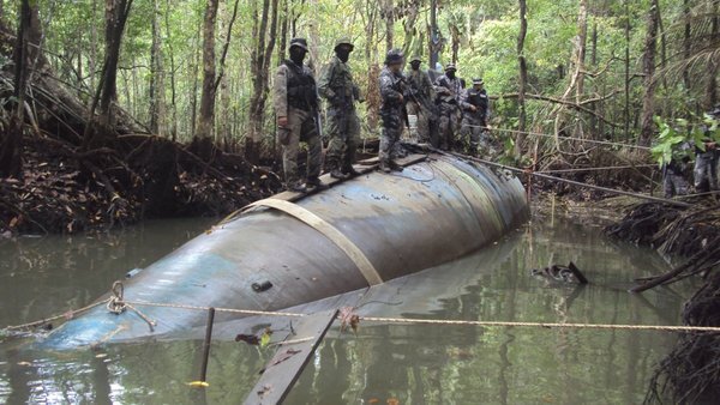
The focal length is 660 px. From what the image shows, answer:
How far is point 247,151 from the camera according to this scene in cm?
1406

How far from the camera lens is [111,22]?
11.9 meters

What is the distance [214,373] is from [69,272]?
4043mm

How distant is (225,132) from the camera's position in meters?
15.2

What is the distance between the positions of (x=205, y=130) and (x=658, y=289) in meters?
8.75

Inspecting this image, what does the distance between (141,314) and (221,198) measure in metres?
8.02

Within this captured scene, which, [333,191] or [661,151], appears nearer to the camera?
[661,151]

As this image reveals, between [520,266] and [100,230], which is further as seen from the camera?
[100,230]

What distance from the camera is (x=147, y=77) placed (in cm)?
1881

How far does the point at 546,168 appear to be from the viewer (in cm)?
1705

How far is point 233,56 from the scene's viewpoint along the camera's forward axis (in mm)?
25875

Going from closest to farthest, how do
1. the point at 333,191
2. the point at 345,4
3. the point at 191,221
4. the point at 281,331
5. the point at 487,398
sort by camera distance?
the point at 487,398 → the point at 281,331 → the point at 333,191 → the point at 191,221 → the point at 345,4

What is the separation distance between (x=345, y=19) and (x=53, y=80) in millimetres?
17003

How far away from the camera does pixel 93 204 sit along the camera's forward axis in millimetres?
11016

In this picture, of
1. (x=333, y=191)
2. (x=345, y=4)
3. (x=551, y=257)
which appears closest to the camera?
(x=333, y=191)

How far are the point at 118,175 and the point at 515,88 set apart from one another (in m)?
15.6

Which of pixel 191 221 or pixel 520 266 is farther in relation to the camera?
pixel 191 221

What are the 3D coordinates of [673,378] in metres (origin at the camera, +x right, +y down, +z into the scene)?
(1.96, 1.10, 4.14)

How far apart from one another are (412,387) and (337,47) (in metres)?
5.01

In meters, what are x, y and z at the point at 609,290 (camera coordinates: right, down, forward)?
(2.84, 1.01, 7.56)

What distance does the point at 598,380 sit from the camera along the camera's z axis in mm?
4652

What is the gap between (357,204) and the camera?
7613mm

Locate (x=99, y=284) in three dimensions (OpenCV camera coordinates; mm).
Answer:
(-2853, 898, 7234)
